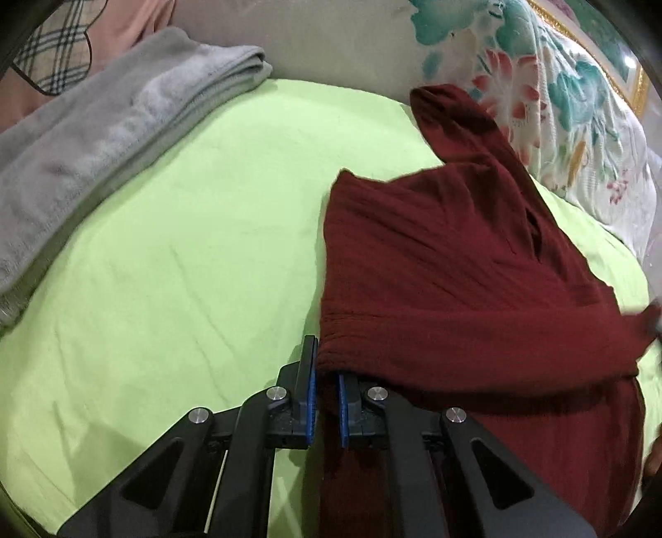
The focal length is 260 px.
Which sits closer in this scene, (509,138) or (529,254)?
(529,254)

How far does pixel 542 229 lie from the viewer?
231 millimetres

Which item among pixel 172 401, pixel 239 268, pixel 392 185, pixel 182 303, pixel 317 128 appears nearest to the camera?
pixel 172 401

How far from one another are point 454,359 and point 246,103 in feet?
1.14

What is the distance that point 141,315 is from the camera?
10.7 centimetres

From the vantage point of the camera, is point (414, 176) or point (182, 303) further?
point (414, 176)

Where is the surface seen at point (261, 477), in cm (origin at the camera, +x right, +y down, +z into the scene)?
(-1.6, 4.6, 4.6)

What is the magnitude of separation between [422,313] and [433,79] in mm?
425

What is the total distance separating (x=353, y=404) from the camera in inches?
2.97

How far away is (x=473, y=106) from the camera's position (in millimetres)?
289

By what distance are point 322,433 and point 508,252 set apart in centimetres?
21.9

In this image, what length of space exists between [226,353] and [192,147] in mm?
216

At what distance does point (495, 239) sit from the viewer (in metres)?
0.20

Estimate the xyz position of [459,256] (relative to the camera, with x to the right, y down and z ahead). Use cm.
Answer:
(9.9, -1.7, 17.4)

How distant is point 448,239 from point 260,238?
137 mm

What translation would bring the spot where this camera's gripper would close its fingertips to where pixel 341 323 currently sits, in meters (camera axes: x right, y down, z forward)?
(0.007, -0.014, -0.011)

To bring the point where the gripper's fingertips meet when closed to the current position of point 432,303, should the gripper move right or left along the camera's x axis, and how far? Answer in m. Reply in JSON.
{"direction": "right", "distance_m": 0.065}

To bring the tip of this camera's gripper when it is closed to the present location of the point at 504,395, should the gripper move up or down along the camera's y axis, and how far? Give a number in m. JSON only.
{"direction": "down", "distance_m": 0.034}

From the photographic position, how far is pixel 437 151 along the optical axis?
27.8 centimetres

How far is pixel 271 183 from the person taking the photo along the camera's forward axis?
18.8 centimetres

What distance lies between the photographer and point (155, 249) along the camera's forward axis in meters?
0.13

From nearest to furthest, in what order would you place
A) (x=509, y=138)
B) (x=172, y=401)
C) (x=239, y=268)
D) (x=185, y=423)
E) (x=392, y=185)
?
(x=185, y=423) < (x=172, y=401) < (x=239, y=268) < (x=392, y=185) < (x=509, y=138)

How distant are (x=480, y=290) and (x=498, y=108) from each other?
1.336ft

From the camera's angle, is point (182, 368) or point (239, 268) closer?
point (182, 368)

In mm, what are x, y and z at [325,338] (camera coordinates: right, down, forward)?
(-1, 26, 112)

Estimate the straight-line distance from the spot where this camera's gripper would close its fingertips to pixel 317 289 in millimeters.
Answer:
31

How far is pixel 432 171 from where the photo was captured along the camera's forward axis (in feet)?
0.72
